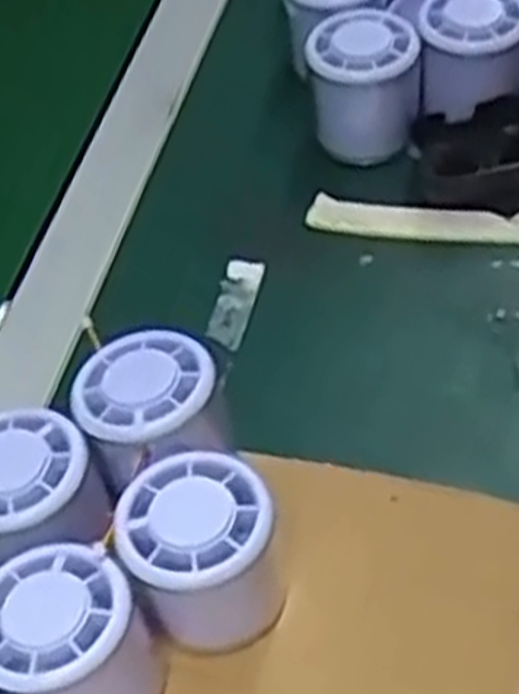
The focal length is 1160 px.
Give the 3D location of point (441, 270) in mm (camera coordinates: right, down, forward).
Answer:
(88, -37, 565)

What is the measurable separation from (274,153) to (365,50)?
0.072 meters

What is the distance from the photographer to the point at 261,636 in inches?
17.16

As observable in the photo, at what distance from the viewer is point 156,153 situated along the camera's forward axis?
0.612 metres

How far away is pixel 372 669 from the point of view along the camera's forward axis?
0.427 meters

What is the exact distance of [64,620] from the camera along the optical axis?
1.276 feet

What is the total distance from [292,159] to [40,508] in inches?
10.22

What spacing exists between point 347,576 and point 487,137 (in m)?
0.261

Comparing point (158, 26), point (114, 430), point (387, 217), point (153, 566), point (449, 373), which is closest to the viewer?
point (153, 566)

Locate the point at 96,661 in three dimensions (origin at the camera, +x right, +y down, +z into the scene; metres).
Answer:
(-0.055, 0.105, 0.382)

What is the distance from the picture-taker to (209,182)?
0.590 meters

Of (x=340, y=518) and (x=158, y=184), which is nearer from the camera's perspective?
(x=340, y=518)

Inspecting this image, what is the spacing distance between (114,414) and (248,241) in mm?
157

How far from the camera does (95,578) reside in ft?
1.310

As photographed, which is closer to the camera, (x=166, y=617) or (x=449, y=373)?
(x=166, y=617)

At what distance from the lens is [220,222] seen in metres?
0.574

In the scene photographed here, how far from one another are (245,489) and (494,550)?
112 millimetres

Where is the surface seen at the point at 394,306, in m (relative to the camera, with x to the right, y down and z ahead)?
(0.064, -0.019, 0.553)

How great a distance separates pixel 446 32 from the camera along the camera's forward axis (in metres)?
0.574

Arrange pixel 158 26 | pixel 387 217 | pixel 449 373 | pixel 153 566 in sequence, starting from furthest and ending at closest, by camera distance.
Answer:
1. pixel 158 26
2. pixel 387 217
3. pixel 449 373
4. pixel 153 566

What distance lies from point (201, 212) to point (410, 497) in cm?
19.1

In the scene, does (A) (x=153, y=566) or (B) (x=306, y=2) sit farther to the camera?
(B) (x=306, y=2)

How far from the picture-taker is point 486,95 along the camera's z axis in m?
0.597
